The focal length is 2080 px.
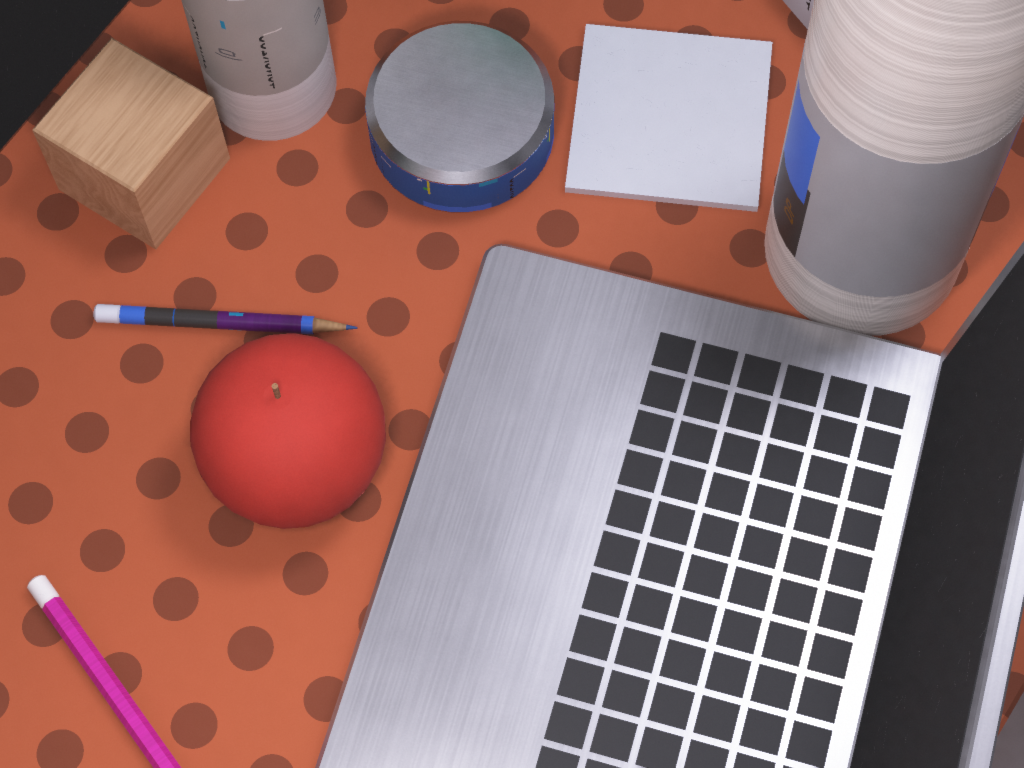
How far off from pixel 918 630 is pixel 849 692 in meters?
0.081

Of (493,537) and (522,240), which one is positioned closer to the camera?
(493,537)

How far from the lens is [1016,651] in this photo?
33.99 inches

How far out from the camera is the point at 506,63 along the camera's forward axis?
93.8cm

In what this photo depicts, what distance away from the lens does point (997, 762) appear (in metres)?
1.503

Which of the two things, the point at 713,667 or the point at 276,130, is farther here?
the point at 276,130

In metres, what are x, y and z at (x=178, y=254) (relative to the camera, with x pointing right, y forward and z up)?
(-0.151, 0.942, 0.059)

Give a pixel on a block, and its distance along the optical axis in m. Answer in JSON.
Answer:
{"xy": [133, 142], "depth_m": 0.900}

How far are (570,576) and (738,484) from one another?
8.2cm

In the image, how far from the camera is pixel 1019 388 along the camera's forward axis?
0.727 m

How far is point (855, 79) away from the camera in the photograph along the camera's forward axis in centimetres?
74.9

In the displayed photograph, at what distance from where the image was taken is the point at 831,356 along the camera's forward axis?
0.904 meters

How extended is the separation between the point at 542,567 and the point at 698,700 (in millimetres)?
85

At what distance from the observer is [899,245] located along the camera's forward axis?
33.07 inches

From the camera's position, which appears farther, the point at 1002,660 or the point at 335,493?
the point at 335,493

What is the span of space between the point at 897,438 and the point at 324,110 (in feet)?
0.994

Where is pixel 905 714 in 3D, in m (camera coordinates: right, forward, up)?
(0.142, 0.751, -0.119)

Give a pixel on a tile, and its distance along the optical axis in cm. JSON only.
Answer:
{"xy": [670, 118], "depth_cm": 96.0}

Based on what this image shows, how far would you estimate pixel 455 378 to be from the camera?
903 mm
